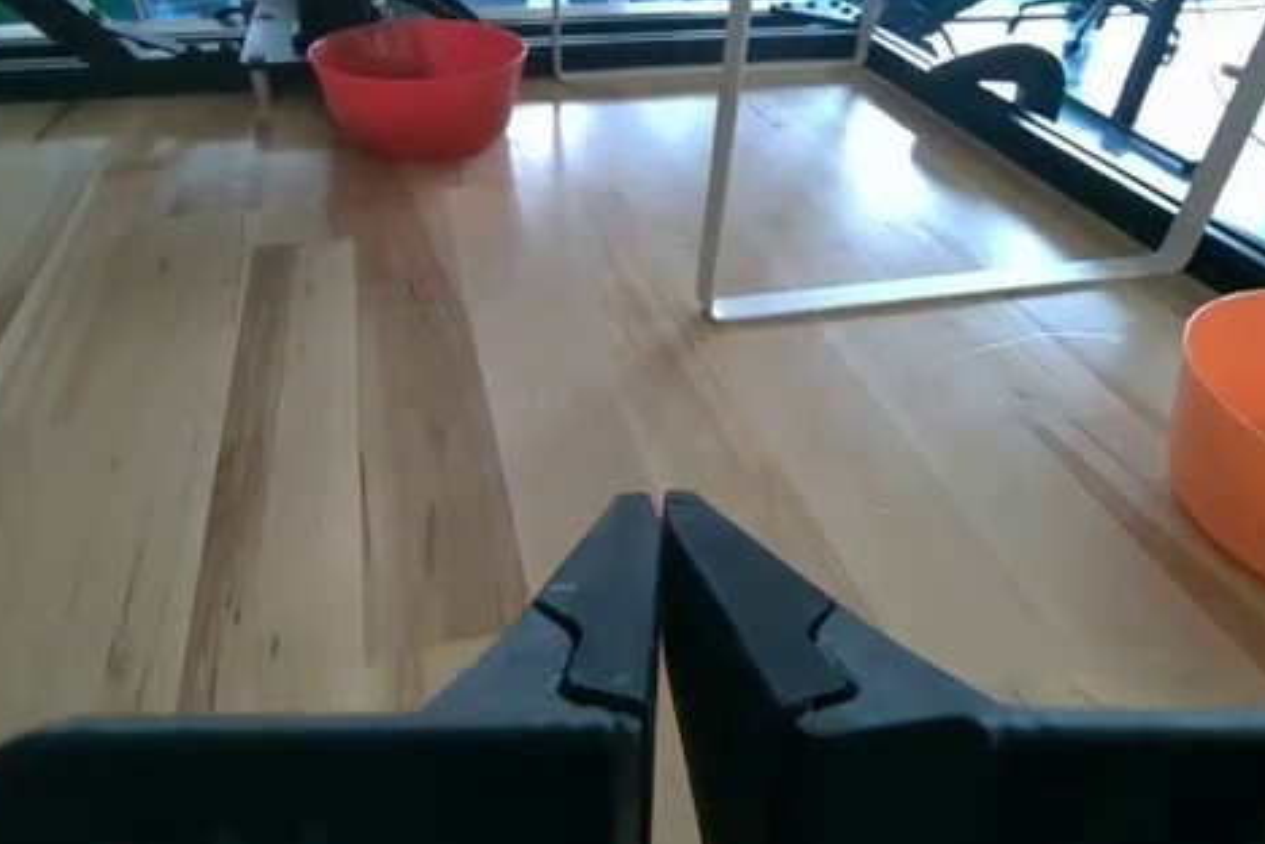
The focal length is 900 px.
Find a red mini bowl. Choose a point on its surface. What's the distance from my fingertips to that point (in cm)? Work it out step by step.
Where the fingertips would meet: pixel (667, 533), depth ≈ 10.9 cm
Red mini bowl: pixel (441, 90), depth ≈ 44.9 cm
Forward = object depth - fingertip depth = 44.9 - 10.9 = 34.0 cm
Right of the fingertips ≈ -8.0 cm
Down from the fingertips ≈ -16.4 cm
Straight-line distance = √(forward² + right² + down²) = √(34.0² + (-8.0)² + (-16.4)²) = 38.6 cm
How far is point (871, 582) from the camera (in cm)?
24.6
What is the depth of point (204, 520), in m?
0.261
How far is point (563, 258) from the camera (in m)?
0.397
